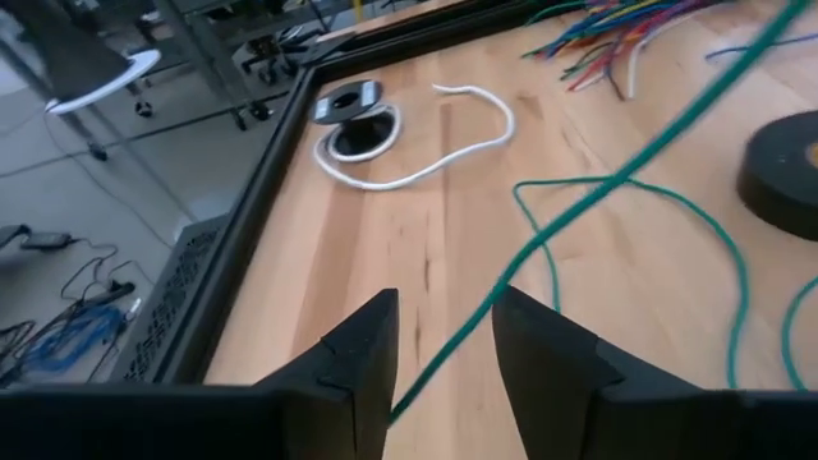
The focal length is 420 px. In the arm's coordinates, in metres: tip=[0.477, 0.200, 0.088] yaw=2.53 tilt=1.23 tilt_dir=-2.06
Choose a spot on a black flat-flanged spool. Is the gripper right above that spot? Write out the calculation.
Black flat-flanged spool: pixel (776, 185)
Spot straight below the gripper: (508, 439)
Offset right in the picture ≈ 0.141 m
Offset up in the picture ≈ 0.085 m
Picture right, in the arm's axes = (cos(yaw), sin(yaw)) = (cos(2.53), sin(2.53)) = (-0.819, 0.574)
Picture up, in the arm's axes = (-sin(yaw), cos(yaw)) = (-0.574, -0.819)
Move = offset right × picture right + offset up × picture up = 0.141 × (-0.819, 0.574) + 0.085 × (-0.574, -0.819) = (-0.164, 0.011) m
Goal = tip + move = (0.477, 0.200) + (-0.164, 0.011) = (0.313, 0.211) m
Distance to move = √((-0.164)² + 0.011²) = 0.164 m
Lined up (within 0.02 m)? 0.164 ≥ 0.02, so no
